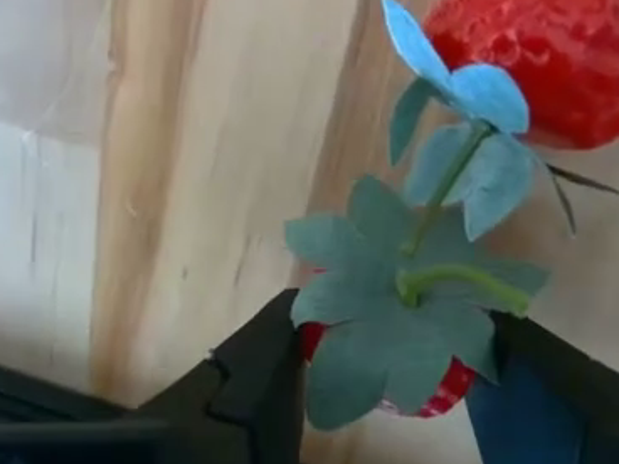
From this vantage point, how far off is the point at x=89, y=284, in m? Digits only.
0.146

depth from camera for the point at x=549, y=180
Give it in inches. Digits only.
4.0

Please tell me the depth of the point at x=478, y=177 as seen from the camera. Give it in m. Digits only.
0.080

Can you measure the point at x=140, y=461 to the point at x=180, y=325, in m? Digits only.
0.110

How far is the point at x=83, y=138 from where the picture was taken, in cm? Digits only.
12.8

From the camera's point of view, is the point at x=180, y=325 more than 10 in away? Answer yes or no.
no

